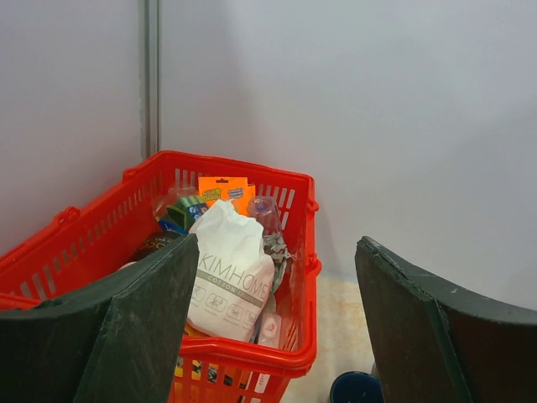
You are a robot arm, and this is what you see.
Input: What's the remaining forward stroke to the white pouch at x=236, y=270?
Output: 11.3 cm
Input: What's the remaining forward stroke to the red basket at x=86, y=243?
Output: 15.4 cm
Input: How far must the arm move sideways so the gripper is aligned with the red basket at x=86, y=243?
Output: 25.1 cm left
